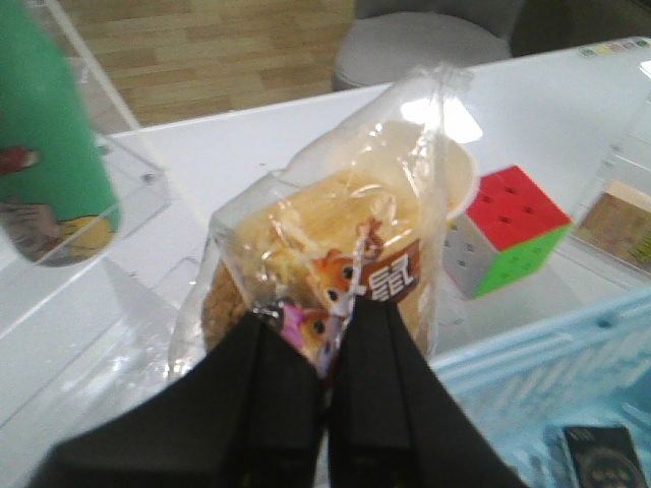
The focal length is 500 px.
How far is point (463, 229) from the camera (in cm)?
49.6
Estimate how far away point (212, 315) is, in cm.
11.6
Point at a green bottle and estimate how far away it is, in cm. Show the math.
Pixel: (59, 214)
Edge pixels: (60, 51), (60, 264)
Span in pixels = 264 - 51 = 213 px
True span ~ 12.2 cm
Depth = focal length * true span / span in pixels = 500 * 12.2 / 213 = 28.6 cm
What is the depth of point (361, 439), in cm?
7.0
